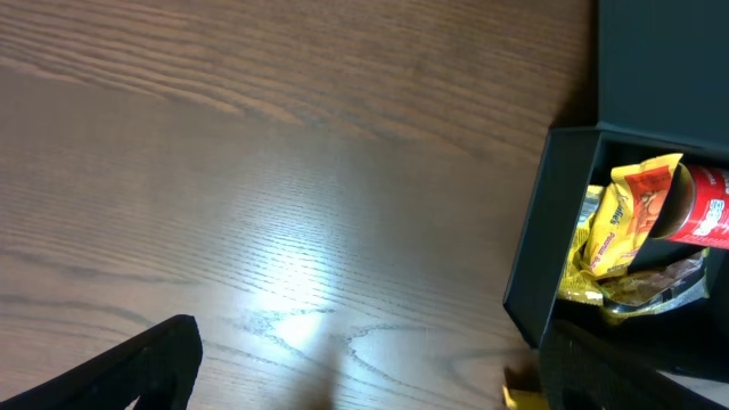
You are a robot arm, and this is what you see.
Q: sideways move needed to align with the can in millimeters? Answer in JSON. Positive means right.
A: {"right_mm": 253}
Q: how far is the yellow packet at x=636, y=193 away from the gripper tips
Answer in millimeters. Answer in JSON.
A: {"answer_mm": 295}
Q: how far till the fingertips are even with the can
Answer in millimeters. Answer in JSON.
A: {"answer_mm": 179}
